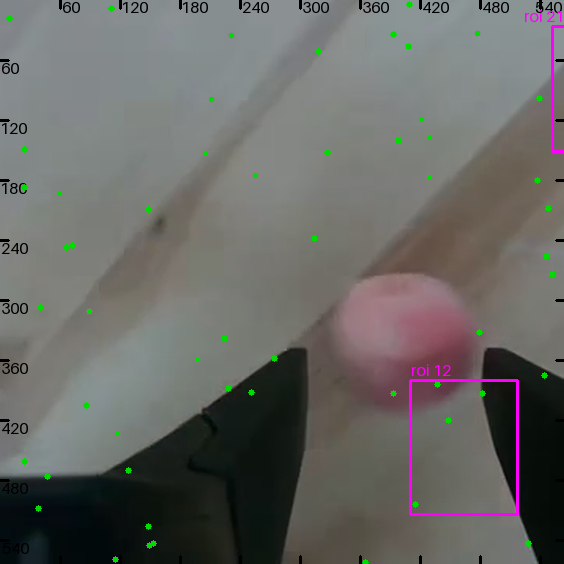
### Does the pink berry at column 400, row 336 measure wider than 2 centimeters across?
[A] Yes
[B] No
A

